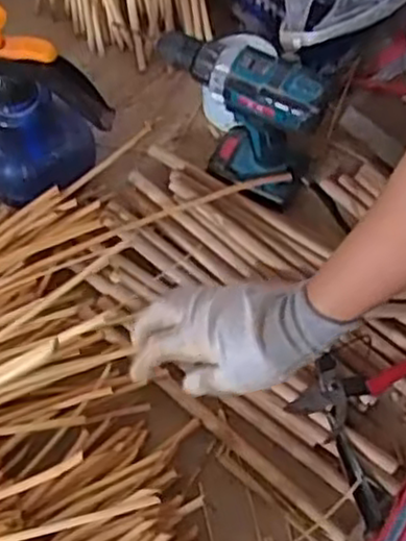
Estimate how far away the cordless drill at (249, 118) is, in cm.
82.3
